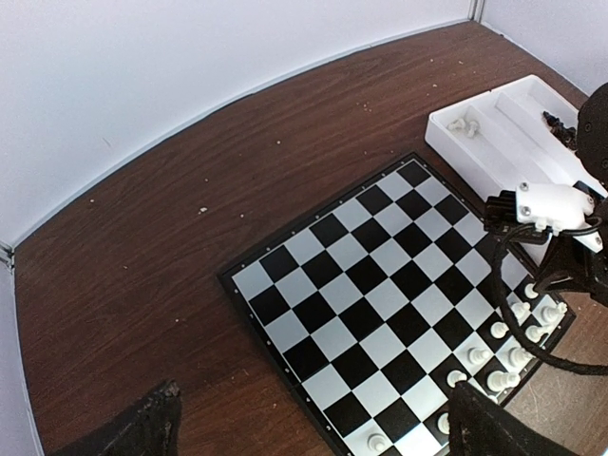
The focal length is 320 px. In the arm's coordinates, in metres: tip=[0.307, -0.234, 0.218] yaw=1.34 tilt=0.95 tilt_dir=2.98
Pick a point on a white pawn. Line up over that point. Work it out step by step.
White pawn: pixel (499, 380)
Where the gripper would land: (335, 404)
Error right in the image ≈ 0.155 m
Error up in the image ≈ 0.007 m
Image right, in the arm's axes = (cos(yaw), sin(yaw)) = (cos(1.34), sin(1.34)) = (0.229, 0.973)
Image up, in the arm's axes = (-sin(yaw), cos(yaw)) = (-0.973, 0.229)
Move = error right × image right + error up × image up = 0.155 × (0.229, 0.973) + 0.007 × (-0.973, 0.229) = (0.029, 0.152) m
Goal = tip + move = (0.307, -0.234) + (0.029, 0.152) = (0.336, -0.082) m
Distance to move = √(0.029² + 0.152²) = 0.155 m
Already lined up (within 0.02 m)? 0.155 ≥ 0.02, so no
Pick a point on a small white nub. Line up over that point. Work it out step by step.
Small white nub: pixel (497, 332)
Where the gripper would land: (335, 404)
Error right in the image ≈ 0.159 m
Error up in the image ≈ 0.053 m
Image right, in the arm's axes = (cos(yaw), sin(yaw)) = (cos(1.34), sin(1.34)) = (0.229, 0.973)
Image up, in the arm's axes = (-sin(yaw), cos(yaw)) = (-0.973, 0.229)
Move = error right × image right + error up × image up = 0.159 × (0.229, 0.973) + 0.053 × (-0.973, 0.229) = (-0.015, 0.167) m
Goal = tip + move = (0.307, -0.234) + (-0.015, 0.167) = (0.292, -0.067) m
Distance to move = √((-0.015)² + 0.167²) = 0.168 m
Already lined up (within 0.02 m)? 0.168 ≥ 0.02, so no
